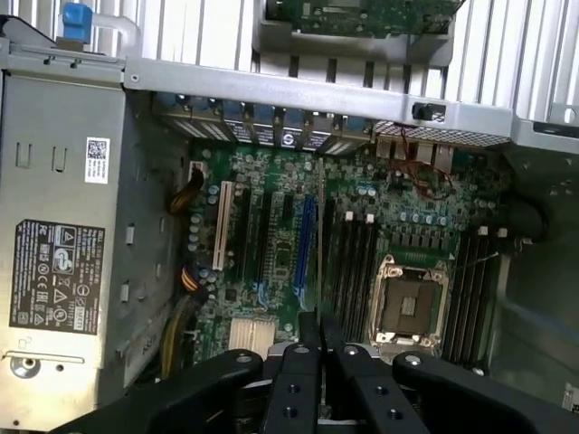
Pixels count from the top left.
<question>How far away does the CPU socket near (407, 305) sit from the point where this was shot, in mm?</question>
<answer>Close to 369 mm.</answer>
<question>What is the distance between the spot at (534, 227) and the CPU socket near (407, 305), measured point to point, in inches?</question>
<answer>Roughly 5.5 in.</answer>
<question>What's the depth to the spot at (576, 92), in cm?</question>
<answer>I'd say 38.1 cm.</answer>
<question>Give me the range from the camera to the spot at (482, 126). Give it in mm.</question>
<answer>Its depth is about 208 mm.</answer>
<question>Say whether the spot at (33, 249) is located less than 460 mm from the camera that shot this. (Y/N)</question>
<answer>Y.</answer>
